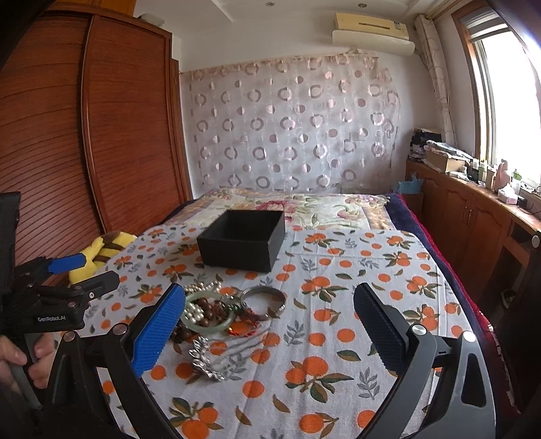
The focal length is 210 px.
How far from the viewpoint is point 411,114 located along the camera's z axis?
157.8 centimetres

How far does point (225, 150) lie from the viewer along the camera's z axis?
2.190 meters

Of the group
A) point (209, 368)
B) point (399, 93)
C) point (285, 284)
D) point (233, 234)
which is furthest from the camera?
point (399, 93)

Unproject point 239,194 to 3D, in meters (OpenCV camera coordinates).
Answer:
(-0.228, -0.256, 1.544)

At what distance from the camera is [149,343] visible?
2.59 inches

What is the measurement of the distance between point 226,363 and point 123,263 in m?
0.337

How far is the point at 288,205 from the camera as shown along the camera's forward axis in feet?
4.355

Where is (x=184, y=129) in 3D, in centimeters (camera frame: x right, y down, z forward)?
(-101.3, -117.8, 213.4)

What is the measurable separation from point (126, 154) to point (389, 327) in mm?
1234

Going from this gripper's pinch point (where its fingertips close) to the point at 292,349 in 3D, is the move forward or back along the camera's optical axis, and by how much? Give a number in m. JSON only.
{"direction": "forward", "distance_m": 0.073}

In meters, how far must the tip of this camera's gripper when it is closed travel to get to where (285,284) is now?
0.182

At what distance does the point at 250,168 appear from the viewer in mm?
2229

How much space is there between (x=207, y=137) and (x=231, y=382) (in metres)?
2.405

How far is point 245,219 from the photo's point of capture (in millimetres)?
431

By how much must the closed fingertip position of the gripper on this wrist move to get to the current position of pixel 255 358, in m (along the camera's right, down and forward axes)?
(-0.016, 0.105, 0.065)

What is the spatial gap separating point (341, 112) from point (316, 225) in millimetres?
1432

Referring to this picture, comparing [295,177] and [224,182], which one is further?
[224,182]

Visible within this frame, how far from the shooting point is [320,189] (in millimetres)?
2189

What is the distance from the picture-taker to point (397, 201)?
4.008ft

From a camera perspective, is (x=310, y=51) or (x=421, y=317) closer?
(x=421, y=317)

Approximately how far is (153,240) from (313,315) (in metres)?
0.419

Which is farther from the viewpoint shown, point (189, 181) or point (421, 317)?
point (189, 181)

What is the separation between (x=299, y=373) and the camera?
0.173 meters

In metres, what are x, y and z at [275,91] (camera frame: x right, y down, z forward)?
(0.056, -1.399, 1.807)

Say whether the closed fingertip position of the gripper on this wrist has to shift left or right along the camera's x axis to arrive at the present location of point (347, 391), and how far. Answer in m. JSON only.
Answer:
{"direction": "right", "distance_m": 0.074}

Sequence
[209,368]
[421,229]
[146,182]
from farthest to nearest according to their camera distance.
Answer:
[146,182] → [421,229] → [209,368]
